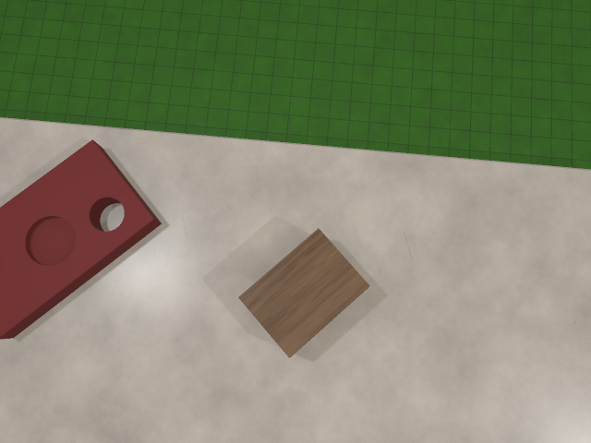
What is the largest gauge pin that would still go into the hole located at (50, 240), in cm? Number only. 5
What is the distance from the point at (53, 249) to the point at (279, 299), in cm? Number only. 23
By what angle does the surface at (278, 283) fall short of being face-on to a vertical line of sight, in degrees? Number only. 0
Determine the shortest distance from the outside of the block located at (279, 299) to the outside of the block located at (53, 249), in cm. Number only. 11
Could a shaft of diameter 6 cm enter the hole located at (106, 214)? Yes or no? no
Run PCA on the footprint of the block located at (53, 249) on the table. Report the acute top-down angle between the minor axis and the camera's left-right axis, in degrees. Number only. 50
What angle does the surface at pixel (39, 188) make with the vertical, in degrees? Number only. 90
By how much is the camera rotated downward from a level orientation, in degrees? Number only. 80
